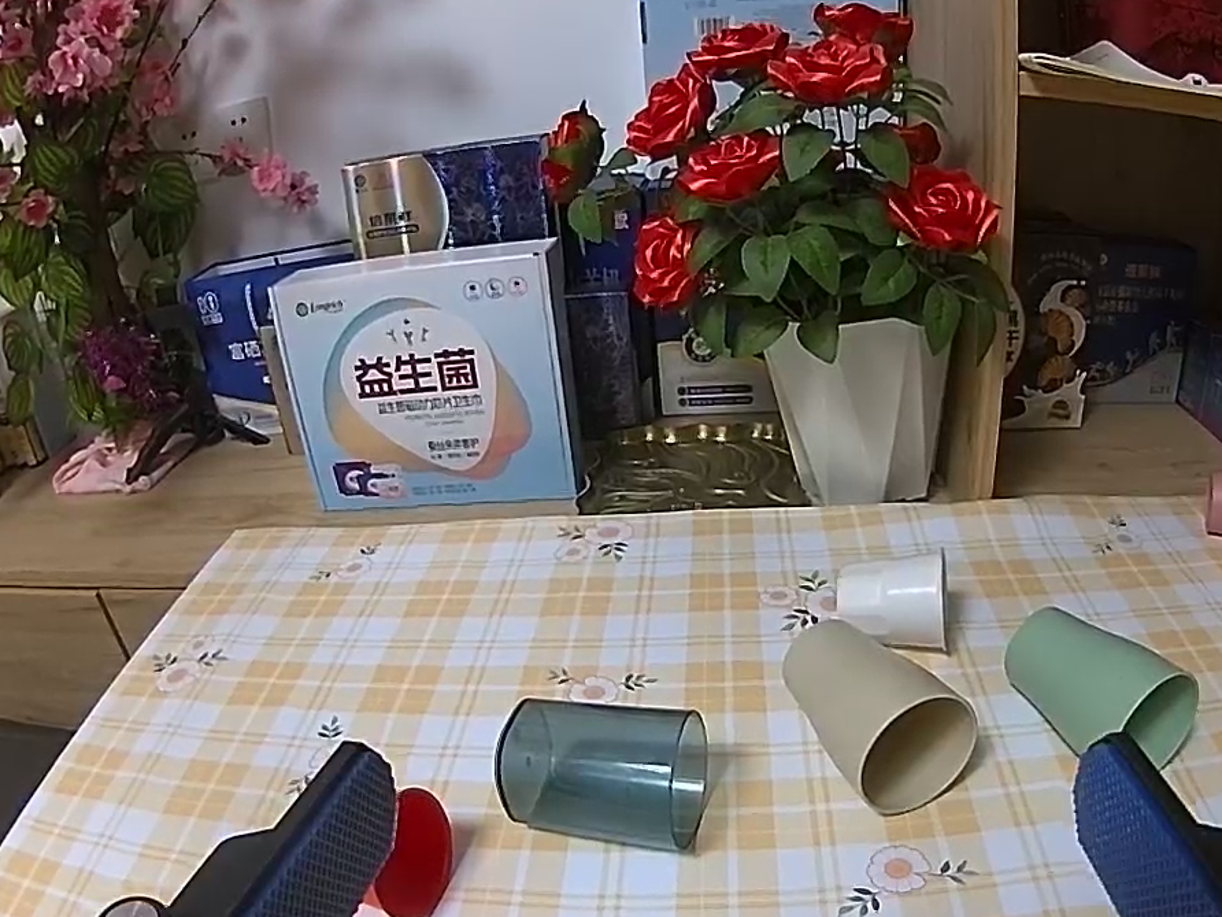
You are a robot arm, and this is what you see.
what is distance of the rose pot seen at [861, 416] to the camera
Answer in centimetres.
Approximately 67.6cm.

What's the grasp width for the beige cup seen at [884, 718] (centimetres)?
Approximately 6.3cm.

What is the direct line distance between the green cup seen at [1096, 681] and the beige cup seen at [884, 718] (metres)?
Approximately 0.122m.

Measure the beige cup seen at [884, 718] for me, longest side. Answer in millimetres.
Approximately 119mm.

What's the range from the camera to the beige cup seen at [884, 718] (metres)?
Approximately 0.386m.

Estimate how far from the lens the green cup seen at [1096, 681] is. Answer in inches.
Approximately 16.1in.

